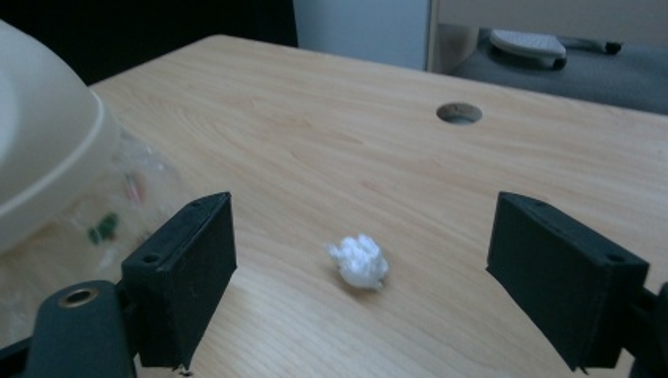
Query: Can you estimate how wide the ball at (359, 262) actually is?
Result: ~0.029 m
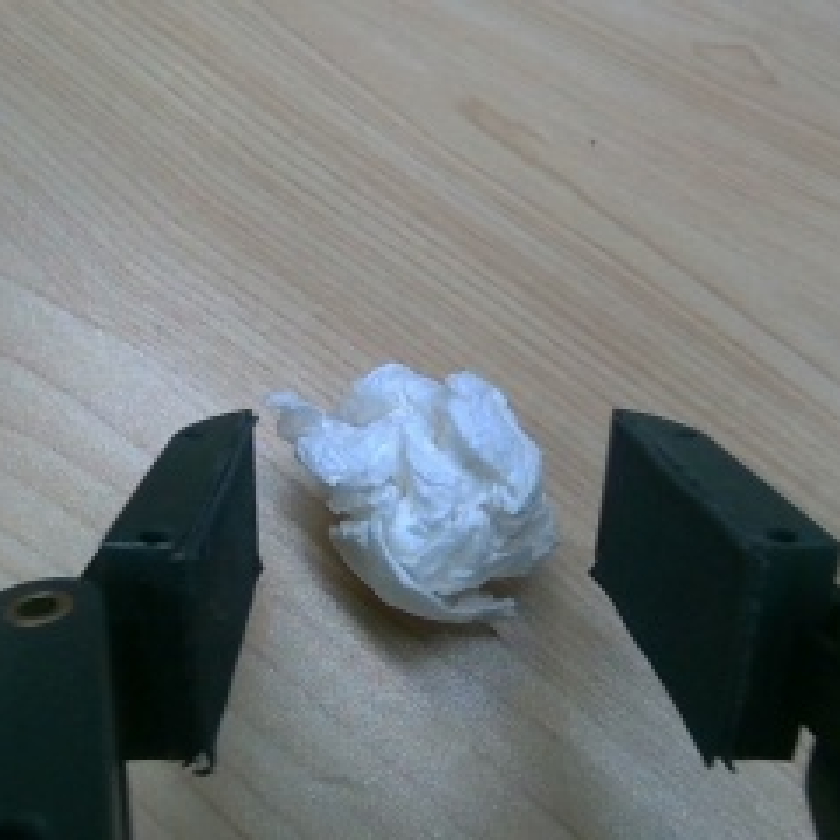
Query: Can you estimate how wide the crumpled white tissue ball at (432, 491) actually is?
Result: ~0.029 m
